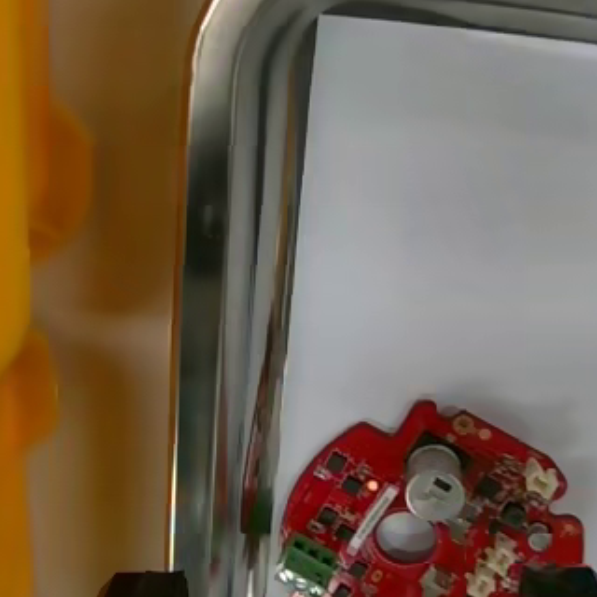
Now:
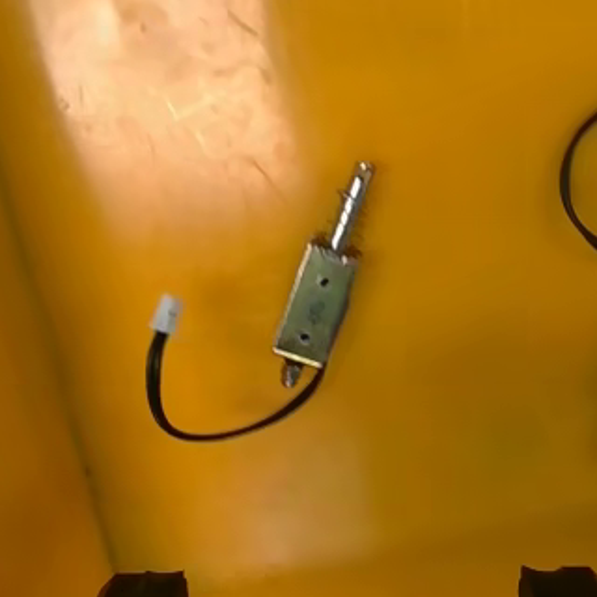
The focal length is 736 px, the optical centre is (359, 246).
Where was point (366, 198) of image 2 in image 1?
out of view
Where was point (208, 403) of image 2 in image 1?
out of view
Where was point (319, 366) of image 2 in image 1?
out of view
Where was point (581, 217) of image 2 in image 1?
out of view
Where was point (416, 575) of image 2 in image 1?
out of view
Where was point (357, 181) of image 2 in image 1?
out of view
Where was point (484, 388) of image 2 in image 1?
out of view
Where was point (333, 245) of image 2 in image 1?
out of view
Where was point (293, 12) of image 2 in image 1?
out of view
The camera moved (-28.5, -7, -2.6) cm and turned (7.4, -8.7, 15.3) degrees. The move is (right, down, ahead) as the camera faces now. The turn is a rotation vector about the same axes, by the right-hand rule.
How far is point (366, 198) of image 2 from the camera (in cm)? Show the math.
In image 1: out of view, so can't triangulate
Depth ≈ 19.7 cm
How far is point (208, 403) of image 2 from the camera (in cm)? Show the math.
In image 1: out of view, so can't triangulate
Depth ≈ 20.9 cm
